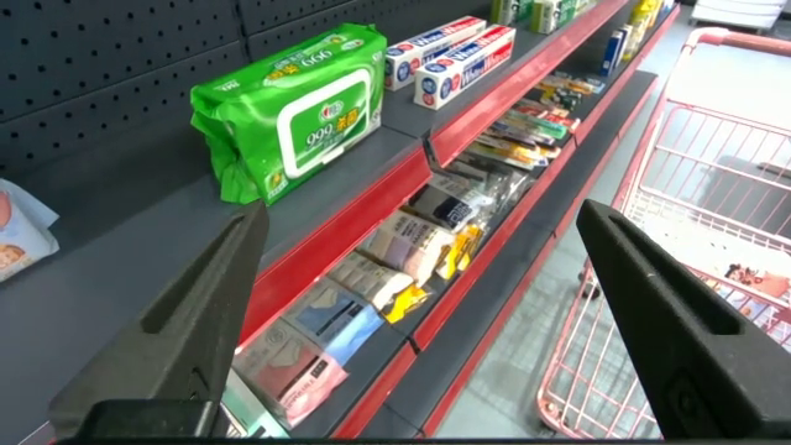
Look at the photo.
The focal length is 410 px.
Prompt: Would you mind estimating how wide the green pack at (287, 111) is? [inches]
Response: Roughly 4.2 inches.

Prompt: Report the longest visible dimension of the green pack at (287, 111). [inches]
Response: Roughly 7.2 inches.

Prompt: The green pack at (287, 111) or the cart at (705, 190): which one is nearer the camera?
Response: The green pack.

